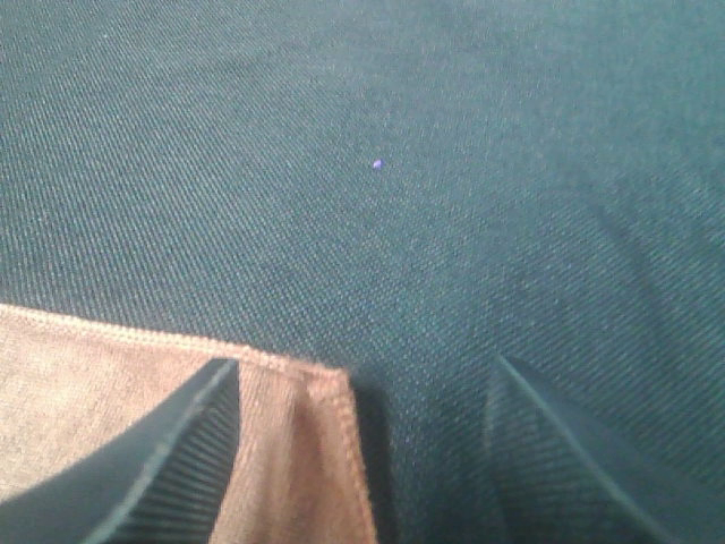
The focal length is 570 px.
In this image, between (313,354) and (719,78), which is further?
(719,78)

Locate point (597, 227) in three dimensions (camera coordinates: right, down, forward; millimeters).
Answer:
(73, -8, 177)

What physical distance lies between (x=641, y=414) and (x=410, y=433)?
5.8cm

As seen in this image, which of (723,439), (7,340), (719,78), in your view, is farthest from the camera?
(719,78)

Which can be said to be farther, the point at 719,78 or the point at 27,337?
the point at 719,78

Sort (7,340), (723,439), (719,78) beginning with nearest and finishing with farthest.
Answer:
(723,439)
(7,340)
(719,78)

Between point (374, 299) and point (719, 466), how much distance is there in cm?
9.4

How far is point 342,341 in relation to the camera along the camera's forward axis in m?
0.158

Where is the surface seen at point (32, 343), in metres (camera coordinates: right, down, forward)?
(-0.095, 0.026, 0.165)

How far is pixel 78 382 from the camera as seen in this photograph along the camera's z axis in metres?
0.157

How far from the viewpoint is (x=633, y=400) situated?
0.145 meters

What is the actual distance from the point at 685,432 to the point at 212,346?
0.406 ft

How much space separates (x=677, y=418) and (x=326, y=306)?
9.5 centimetres

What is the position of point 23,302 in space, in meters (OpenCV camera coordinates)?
(-0.102, 0.015, 0.172)

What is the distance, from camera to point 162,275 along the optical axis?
0.174m

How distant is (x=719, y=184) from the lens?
0.184 metres

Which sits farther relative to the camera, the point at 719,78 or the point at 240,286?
the point at 719,78

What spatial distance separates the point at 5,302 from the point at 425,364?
12.7 cm

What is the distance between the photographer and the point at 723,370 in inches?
5.86

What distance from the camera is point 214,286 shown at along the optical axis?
6.73 inches

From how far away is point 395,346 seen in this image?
0.156 meters

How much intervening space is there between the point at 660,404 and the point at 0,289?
190 millimetres

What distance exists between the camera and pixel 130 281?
6.86 inches
